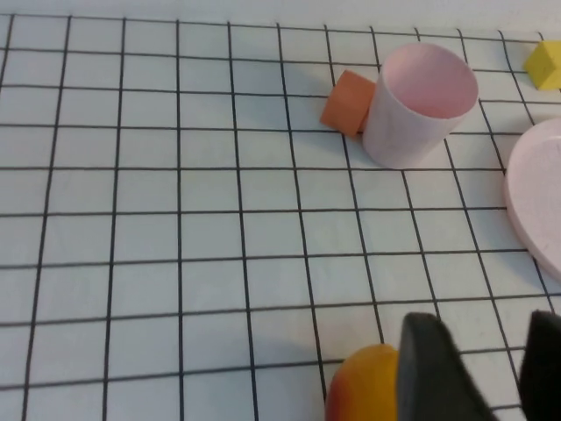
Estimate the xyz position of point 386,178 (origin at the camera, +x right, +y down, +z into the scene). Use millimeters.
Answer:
(88, -32, 454)

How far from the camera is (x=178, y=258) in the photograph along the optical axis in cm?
38.4

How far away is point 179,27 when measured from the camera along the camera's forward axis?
0.500m

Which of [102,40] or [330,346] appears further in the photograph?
[102,40]

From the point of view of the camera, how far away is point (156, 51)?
47.7 cm

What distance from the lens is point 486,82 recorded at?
54.2 cm

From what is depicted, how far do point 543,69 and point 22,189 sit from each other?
1.621ft

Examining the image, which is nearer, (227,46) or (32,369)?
(32,369)

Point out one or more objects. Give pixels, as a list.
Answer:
- cup [412,106]
- orange-yellow fruit [364,386]

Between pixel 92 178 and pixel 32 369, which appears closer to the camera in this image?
pixel 32 369

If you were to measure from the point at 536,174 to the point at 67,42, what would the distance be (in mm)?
433

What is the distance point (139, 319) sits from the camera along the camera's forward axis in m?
0.357

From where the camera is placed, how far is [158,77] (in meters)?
0.461

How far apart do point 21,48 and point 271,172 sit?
0.772 ft

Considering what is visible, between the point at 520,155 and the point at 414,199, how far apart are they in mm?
122

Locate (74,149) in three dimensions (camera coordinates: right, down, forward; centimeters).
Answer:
(-15.9, -5.1, 41.1)

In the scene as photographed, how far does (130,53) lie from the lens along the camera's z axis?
471 millimetres

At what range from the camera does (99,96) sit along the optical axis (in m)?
0.440
